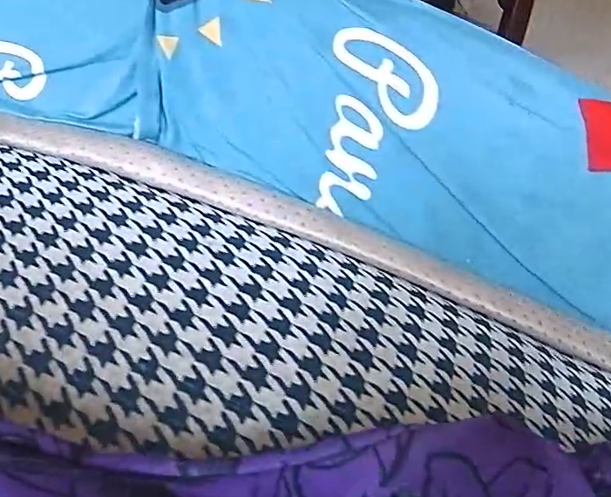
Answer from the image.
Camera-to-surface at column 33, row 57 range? 48 cm
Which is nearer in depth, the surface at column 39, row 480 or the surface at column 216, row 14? the surface at column 39, row 480
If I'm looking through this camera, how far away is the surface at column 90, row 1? 46 cm
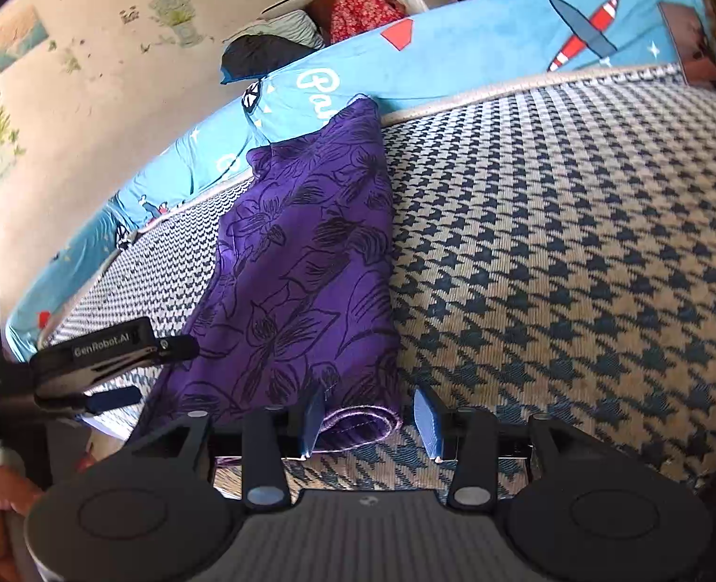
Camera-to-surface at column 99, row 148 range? 121 cm
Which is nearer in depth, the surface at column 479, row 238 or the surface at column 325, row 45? the surface at column 479, row 238
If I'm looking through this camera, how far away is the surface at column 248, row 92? 64 cm
